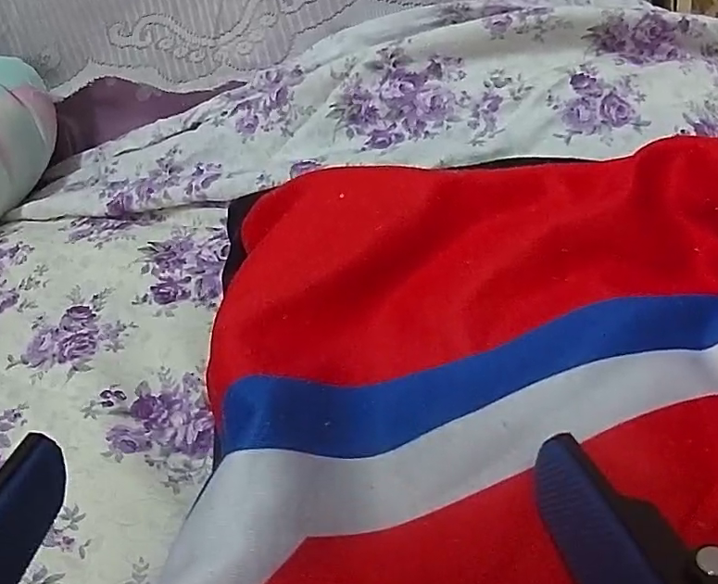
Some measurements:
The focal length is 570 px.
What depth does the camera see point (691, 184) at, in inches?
6.0 in.
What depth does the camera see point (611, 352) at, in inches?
5.1 in.
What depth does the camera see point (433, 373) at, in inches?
5.6 in.
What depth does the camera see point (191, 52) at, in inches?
15.2 in.
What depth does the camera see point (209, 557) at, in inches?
4.0 in.
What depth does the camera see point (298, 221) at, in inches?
7.0 in.
